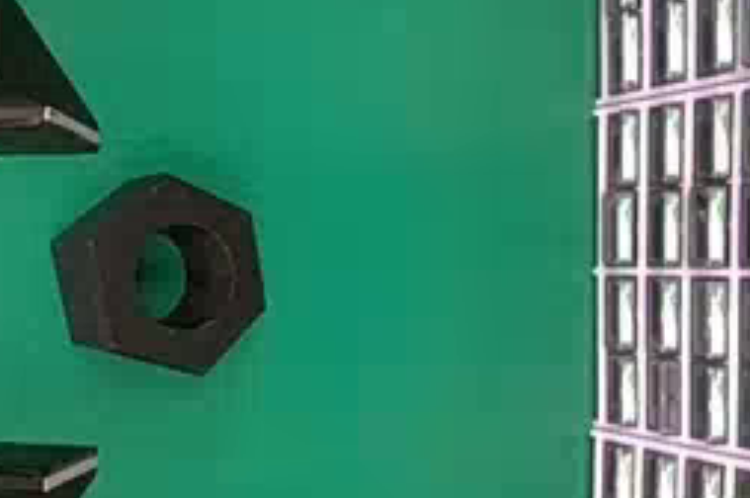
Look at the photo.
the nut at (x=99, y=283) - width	3.7 inches
